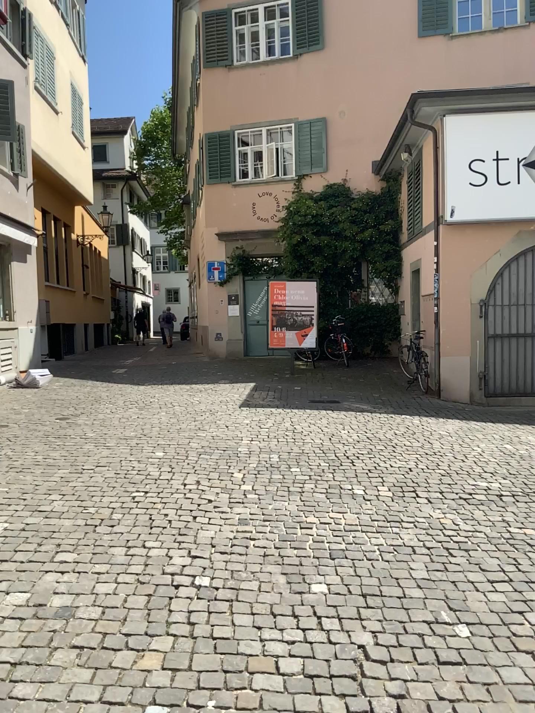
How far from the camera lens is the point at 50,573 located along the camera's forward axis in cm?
314

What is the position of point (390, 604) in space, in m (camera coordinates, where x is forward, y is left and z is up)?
(2.93, -0.60, -1.23)

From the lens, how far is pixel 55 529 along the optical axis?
3.73m

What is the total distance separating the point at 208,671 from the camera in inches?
92.3

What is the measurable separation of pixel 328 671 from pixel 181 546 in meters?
1.38

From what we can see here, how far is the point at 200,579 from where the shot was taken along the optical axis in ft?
10.2

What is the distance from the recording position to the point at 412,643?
2.60 m

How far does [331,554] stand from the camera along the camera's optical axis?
3.50 m

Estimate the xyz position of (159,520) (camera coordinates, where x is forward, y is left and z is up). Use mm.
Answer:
(3912, 723, -1097)

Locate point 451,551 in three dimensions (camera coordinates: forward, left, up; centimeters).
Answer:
(358, -110, -119)

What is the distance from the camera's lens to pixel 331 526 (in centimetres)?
397

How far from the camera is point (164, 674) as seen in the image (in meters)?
2.32

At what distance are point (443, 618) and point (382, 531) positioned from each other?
1.09 metres

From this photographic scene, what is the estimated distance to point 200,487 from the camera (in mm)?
4641
